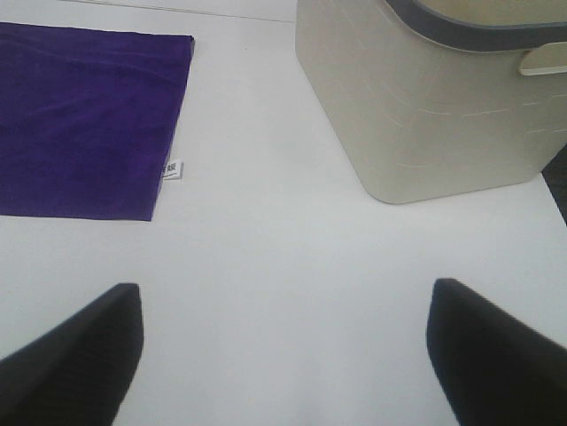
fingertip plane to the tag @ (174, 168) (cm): 34.7
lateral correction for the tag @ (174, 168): left
